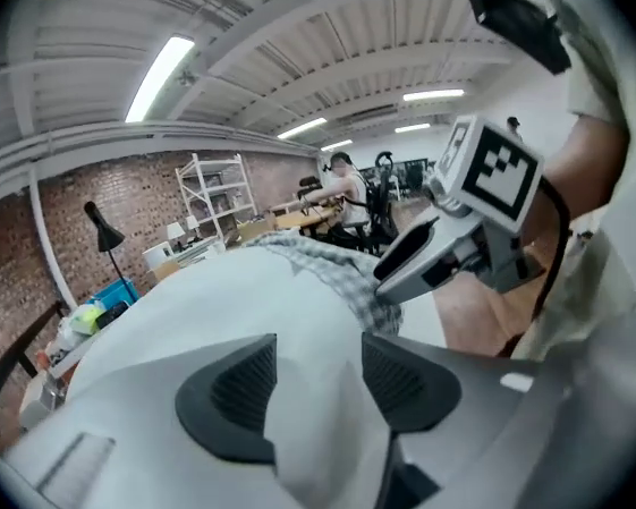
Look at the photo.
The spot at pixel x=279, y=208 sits 419 centimeters from the camera.
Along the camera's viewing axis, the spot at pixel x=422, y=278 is 14 centimeters out.
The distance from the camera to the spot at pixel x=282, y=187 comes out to 490 centimeters.
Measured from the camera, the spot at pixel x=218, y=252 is 97 centimeters away.
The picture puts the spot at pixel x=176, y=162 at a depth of 218 centimeters.
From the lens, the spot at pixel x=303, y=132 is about 458 centimeters away.
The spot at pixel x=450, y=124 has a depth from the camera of 415 centimeters.
